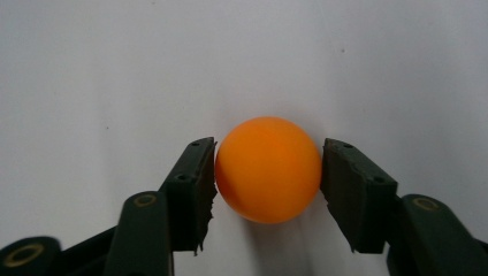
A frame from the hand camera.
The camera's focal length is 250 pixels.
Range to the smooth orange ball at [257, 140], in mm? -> 78 mm
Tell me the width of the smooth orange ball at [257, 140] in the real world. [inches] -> 1.4 in
